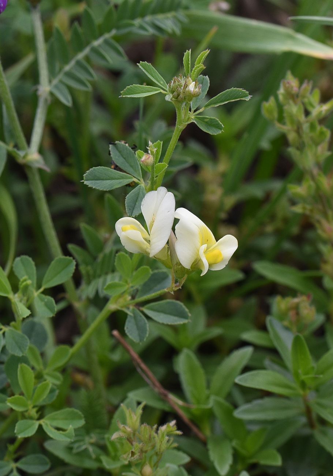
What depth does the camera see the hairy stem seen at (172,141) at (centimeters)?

22.1 cm

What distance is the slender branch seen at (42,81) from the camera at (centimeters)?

28.8 cm

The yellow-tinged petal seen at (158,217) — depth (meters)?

0.213 m

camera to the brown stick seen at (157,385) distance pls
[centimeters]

28.0 cm

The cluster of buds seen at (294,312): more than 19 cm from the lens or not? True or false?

True

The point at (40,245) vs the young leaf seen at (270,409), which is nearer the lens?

The young leaf seen at (270,409)

